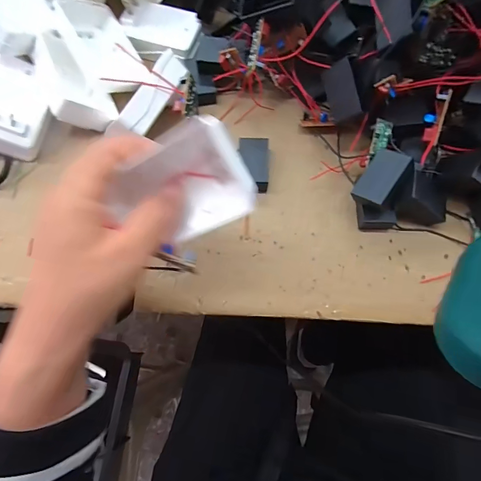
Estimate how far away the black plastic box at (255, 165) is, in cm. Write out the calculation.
Edges: (259, 138), (259, 193)
Physical size ≈ 5.2 cm
Size in pixels = 193 − 138 = 55 px
Focal length ≈ 330 px
Distance from the camera = focal length × physical size / size in pixels = 330 × 5.2 / 55 = 31.2 cm
